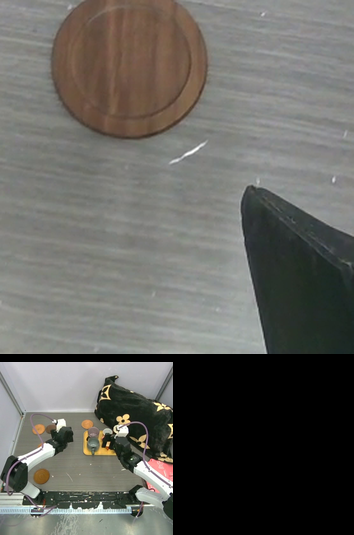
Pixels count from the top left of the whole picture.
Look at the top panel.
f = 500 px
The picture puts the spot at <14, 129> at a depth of 10.9 inches.
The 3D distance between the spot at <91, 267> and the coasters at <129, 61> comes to 4.6 inches.
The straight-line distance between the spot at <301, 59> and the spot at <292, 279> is 8.3 inches.
